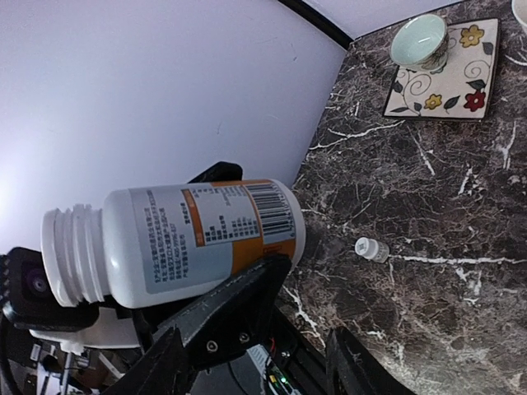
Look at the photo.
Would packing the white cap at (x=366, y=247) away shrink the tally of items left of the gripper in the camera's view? no
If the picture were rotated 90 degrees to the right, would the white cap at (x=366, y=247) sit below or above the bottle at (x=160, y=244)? below
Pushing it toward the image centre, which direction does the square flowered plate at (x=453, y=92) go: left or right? left
